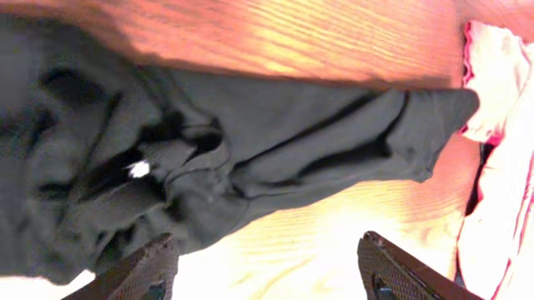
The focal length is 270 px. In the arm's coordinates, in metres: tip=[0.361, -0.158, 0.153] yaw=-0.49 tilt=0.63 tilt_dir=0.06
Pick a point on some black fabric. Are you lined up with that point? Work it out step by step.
Black fabric: at (254, 145)
Spot straight below the gripper: (179, 175)
Gap right in the image ≈ 0.069 m
Gap up in the image ≈ 0.017 m
Image right, in the arm's axes = (cos(yaw), sin(yaw)) = (cos(-0.49), sin(-0.49)) = (0.882, -0.471)
Image up, in the arm's axes = (-sin(yaw), cos(yaw)) = (0.471, 0.882)
Move = gap right * image right + gap up * image up = 0.069 * (0.882, -0.471) + 0.017 * (0.471, 0.882) = (0.069, -0.018) m
Goal = tip + move = (0.361, -0.158) + (0.069, -0.018) = (0.430, -0.176) m
Distance to move = sqrt(0.069^2 + (-0.018)^2) = 0.071 m
Lined up (within 0.02 m)? 0.071 >= 0.02, so no
